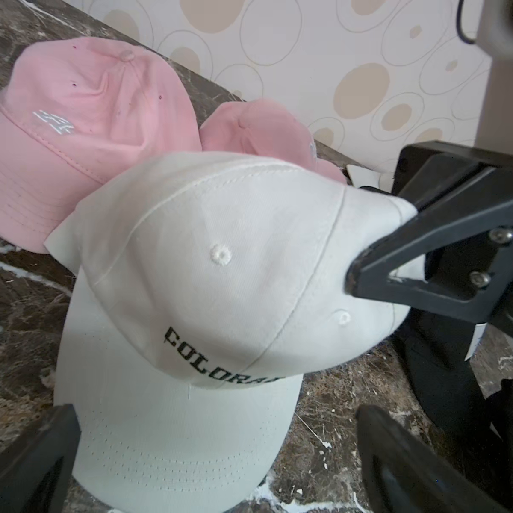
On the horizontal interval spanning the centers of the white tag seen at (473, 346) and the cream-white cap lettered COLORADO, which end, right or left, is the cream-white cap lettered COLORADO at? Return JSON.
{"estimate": "left"}

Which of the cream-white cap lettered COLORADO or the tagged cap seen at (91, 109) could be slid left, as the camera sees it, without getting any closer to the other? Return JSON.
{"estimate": "the tagged cap"}

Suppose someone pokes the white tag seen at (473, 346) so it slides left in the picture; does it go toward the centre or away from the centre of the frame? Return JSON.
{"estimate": "toward the centre"}

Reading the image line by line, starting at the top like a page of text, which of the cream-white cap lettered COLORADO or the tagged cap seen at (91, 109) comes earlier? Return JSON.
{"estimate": "the tagged cap"}

